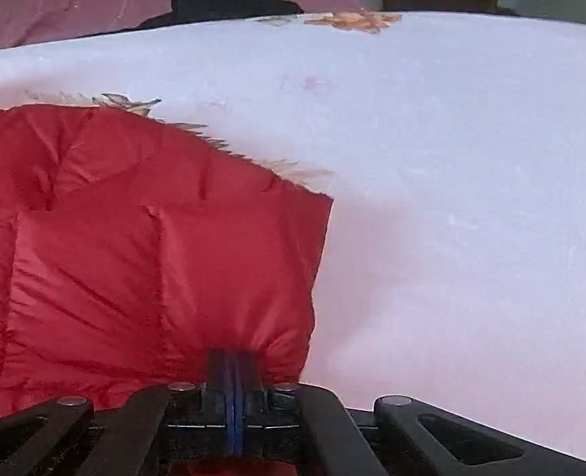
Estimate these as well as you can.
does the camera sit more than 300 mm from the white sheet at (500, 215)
no

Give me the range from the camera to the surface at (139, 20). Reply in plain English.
Depth: 983 mm.

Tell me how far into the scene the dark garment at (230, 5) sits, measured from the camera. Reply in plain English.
Its depth is about 821 mm.

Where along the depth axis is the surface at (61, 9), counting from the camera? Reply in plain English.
1048 mm, roughly.

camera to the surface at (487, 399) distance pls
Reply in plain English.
The camera is 150 mm from the surface at (487, 399).

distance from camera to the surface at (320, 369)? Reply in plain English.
Approximately 156 mm.

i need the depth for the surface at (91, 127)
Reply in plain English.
214 mm.

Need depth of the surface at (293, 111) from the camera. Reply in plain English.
I'd estimate 260 mm.

